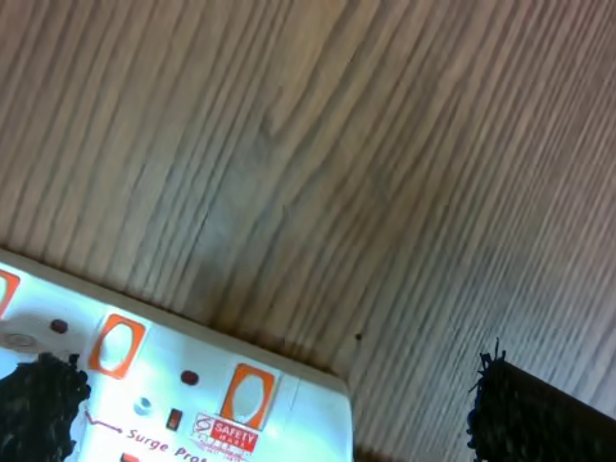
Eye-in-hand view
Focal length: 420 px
1. Estimate the real-world distance between the surface at 406,45 and the surface at 460,438. [centimetres] A rough figure will do.
17
2. Estimate the real-world distance between the surface at 318,193 and the surface at 126,104. [centimetres] A rough figure will do.
9
3. Estimate the real-world distance between the surface at 471,161 and the surface at 16,53. [centimetres] A rough figure will do.
20
4. What distance is the surface at 318,193 from the camera at in centimetres? A rough figure will do.
18
5. distance camera the surface at 126,104
[centimetres] A rough figure will do.
18
6. Distance of the surface at 460,438 from the lens in centimetres? A rough figure will do.
18
7. how far away is the surface at 406,45 from the camera in this shot
[centimetres] A rough figure will do.
18
